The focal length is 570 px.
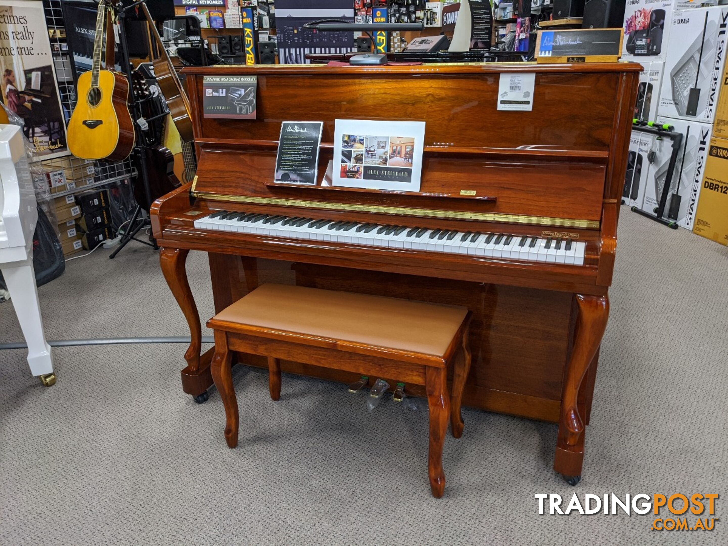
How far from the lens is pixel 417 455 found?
190 centimetres

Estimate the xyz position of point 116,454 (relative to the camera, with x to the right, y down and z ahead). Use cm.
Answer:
(-85, 62, 195)

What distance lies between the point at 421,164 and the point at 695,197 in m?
3.38

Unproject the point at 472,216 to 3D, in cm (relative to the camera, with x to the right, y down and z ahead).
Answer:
(34, -18, 176)

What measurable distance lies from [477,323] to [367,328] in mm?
479

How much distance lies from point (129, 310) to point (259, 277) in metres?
1.21

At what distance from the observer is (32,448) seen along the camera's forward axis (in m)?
2.00

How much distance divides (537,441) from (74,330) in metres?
2.27

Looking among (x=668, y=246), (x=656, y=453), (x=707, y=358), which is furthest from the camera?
(x=668, y=246)

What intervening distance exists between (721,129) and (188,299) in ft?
12.7

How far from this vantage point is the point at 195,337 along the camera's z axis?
2.15m

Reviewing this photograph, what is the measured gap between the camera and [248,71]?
198 cm

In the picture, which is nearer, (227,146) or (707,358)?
(227,146)

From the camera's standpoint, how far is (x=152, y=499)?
1739 millimetres

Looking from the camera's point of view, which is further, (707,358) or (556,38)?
(707,358)

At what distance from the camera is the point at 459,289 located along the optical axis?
1932 millimetres

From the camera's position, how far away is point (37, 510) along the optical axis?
171 cm

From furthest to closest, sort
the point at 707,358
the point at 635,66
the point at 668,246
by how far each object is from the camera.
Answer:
the point at 668,246, the point at 707,358, the point at 635,66

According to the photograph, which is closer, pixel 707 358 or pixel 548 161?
pixel 548 161

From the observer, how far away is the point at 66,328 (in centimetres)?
289

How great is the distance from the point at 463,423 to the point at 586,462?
42cm

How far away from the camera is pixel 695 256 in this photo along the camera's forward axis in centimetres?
378

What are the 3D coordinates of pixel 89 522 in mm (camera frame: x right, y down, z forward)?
(-806, 732, 1660)
